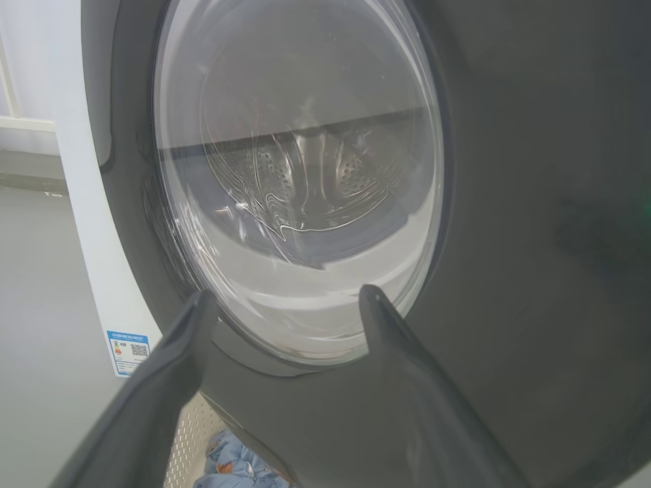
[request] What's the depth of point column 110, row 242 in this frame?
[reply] 420 millimeters
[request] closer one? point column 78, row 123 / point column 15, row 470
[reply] Point column 78, row 123
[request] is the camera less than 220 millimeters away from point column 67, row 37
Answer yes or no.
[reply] No
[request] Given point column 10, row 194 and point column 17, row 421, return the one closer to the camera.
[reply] Point column 17, row 421
